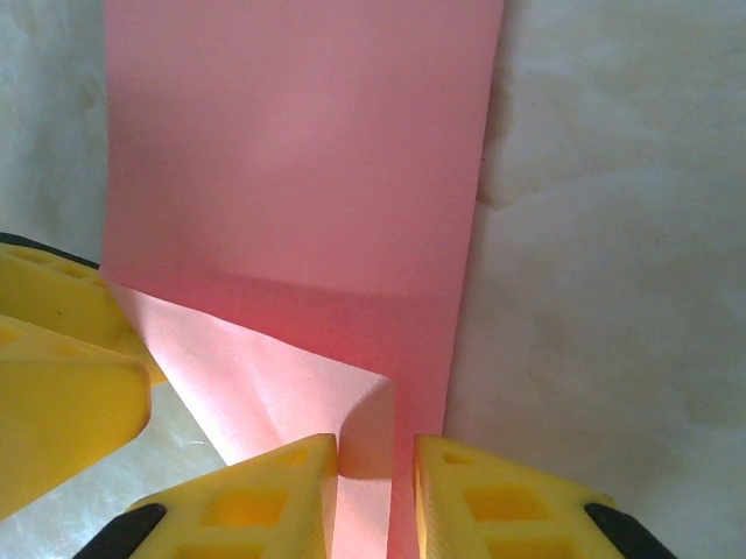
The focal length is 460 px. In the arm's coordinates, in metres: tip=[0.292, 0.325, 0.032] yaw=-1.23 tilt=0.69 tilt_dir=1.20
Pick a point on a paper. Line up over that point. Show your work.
Paper: pixel (296, 142)
Where the gripper would land: (417, 430)
Gap right in the image ~ -0.034 m
Gap up in the image ~ 0.072 m
Image right, in the arm's axes = (cos(yaw), sin(yaw)) = (cos(-1.23), sin(-1.23)) = (0.334, -0.942)
Image up, in the arm's axes = (-sin(yaw), cos(yaw)) = (0.942, 0.334)
Move = gap right * image right + gap up * image up = -0.034 * (0.334, -0.942) + 0.072 * (0.942, 0.334) = (0.056, 0.056) m
Target = tip + move = (0.292, 0.325) + (0.056, 0.056) = (0.348, 0.381) m
Length of the move = sqrt(0.056**2 + 0.056**2) = 0.079 m
Already lined up (within 0.02 m)? 0.079 >= 0.02, so no
